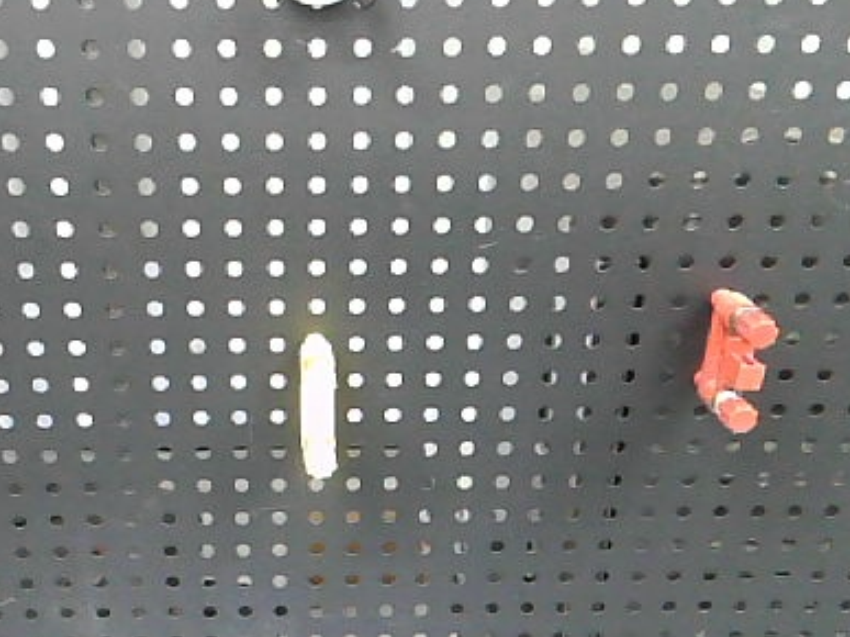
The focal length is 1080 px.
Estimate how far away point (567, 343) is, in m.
0.431
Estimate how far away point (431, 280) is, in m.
0.418
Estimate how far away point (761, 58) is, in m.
0.387
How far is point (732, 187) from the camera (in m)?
0.407
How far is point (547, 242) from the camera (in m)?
0.413
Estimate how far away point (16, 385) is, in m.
0.430
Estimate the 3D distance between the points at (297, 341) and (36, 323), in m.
0.102
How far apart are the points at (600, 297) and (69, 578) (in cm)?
25.3
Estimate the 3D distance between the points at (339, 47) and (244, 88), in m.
0.036
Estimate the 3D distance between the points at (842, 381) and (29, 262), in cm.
32.8
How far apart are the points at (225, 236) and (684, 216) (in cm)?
17.5
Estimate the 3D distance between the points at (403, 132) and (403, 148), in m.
0.006
